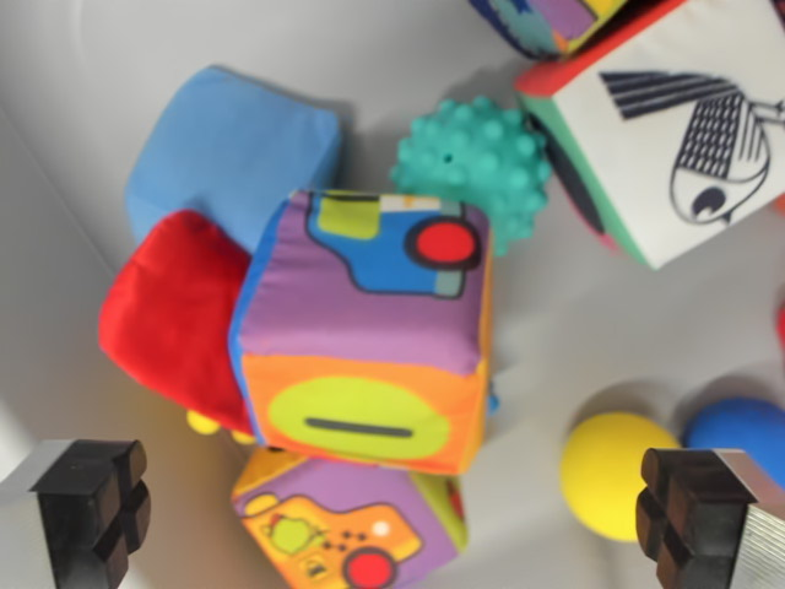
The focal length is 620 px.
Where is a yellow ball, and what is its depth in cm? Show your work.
Pixel: (604, 484)
Endpoints: (586, 524), (635, 415)
Apparent size = sqrt((635 - 586)**2 + (524 - 415)**2) = 120 px
Physical size ~ 5.9 cm
Distance from the camera = focal length * physical size / apparent size = 620 * 5.9 / 120 = 30.5 cm
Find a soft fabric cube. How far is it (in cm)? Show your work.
Pixel: (336, 524)
Endpoints: (235, 511), (464, 546)
Apparent size = sqrt((464 - 235)**2 + (546 - 511)**2) = 232 px
Physical size ~ 10.1 cm
Distance from the camera = focal length * physical size / apparent size = 620 * 10.1 / 232 = 27.0 cm
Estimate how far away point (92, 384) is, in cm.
25.8
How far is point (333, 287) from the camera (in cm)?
20.3
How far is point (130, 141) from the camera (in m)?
0.30
